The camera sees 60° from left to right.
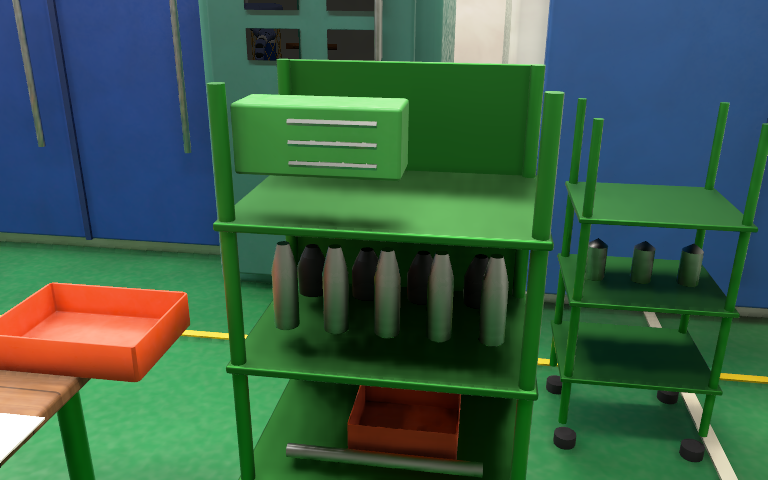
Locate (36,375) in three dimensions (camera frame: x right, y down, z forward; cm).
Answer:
(-93.9, 36.6, 180.8)

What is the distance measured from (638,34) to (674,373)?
1.619 meters

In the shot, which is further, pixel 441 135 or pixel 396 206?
pixel 441 135

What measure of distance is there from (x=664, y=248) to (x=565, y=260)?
3.254ft

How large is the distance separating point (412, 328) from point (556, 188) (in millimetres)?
1777

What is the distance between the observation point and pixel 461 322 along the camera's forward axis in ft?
6.875

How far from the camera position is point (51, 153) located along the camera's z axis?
4440mm

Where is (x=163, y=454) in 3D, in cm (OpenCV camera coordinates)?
(-88.8, 86.4, 269.4)

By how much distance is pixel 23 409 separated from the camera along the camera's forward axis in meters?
1.663

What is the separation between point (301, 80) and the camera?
7.006 feet

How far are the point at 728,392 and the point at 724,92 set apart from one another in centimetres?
143.5

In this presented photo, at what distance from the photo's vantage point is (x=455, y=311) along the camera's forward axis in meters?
2.166

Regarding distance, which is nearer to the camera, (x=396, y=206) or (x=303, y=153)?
(x=303, y=153)

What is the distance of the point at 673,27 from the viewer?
318.0 cm

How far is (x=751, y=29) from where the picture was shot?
123.38 inches

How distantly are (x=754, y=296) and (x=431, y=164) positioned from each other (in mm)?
2375

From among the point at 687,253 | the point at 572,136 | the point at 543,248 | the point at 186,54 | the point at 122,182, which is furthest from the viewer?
the point at 122,182

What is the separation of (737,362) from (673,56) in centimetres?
156.1

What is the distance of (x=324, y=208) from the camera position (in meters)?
1.811

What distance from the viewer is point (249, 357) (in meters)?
1.892

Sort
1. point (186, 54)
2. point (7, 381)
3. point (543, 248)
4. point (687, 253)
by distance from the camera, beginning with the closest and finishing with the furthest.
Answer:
point (543, 248) < point (7, 381) < point (687, 253) < point (186, 54)

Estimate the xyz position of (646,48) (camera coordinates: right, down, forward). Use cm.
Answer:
(126.7, -92.5, 323.0)

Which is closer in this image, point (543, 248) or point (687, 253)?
point (543, 248)
